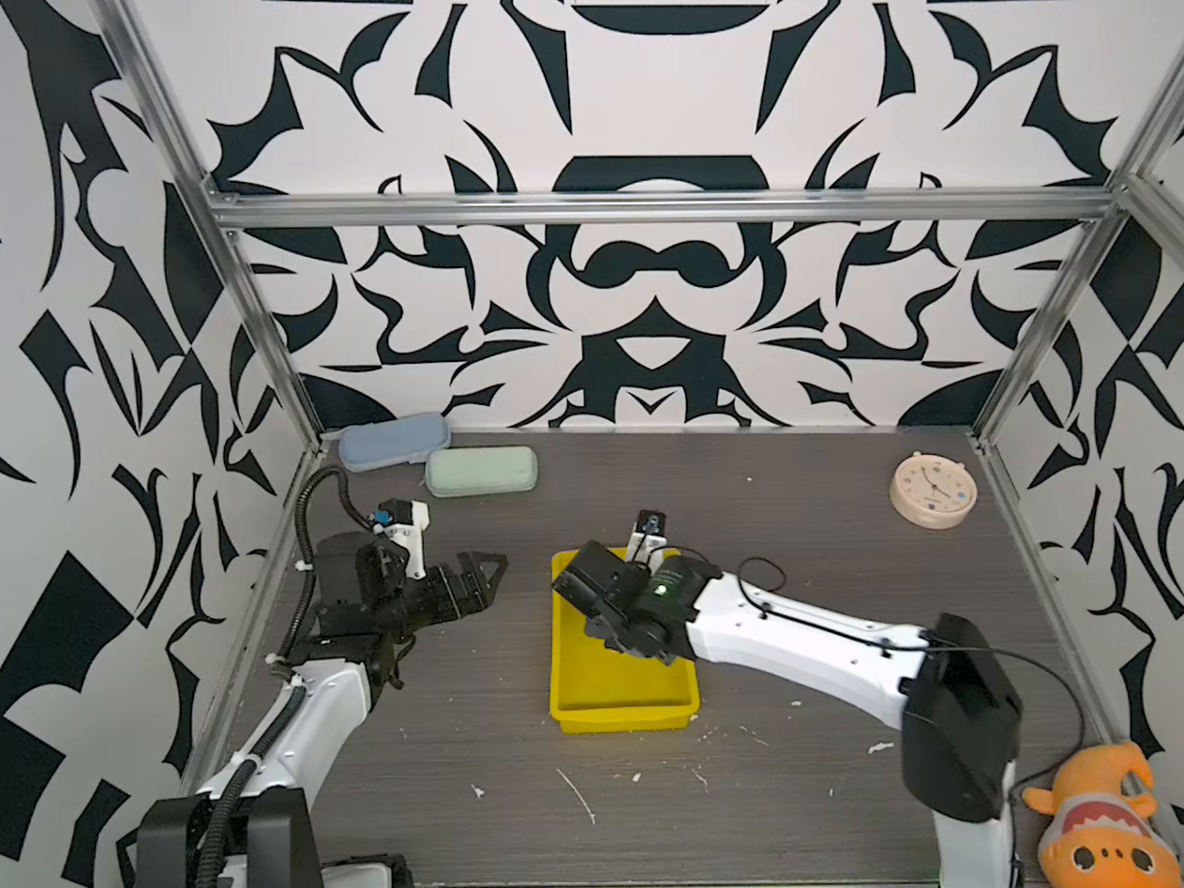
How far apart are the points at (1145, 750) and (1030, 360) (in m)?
0.593
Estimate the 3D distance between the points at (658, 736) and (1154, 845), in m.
0.534
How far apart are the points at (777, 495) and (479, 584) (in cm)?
55.7
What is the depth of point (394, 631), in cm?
73.1
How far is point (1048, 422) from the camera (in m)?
1.119
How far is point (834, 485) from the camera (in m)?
1.158
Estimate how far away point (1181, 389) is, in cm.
84.8
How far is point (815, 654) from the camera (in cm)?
53.1
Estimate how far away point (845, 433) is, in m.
1.253
